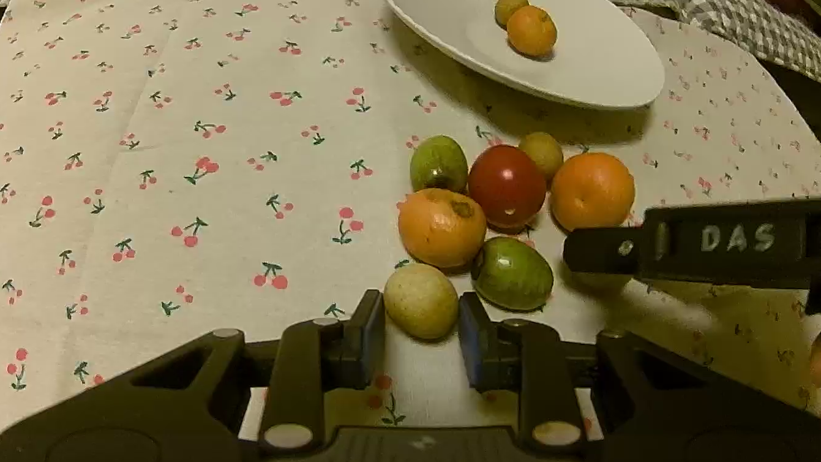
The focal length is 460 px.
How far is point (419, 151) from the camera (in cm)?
20.9
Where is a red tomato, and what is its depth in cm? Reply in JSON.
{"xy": [506, 185], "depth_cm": 19.7}
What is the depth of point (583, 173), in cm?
20.8
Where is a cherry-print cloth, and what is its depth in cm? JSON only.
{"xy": [152, 151], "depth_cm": 20.3}
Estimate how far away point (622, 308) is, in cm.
19.6
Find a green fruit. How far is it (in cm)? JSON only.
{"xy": [438, 163], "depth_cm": 20.3}
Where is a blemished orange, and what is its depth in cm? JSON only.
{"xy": [441, 228], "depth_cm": 17.4}
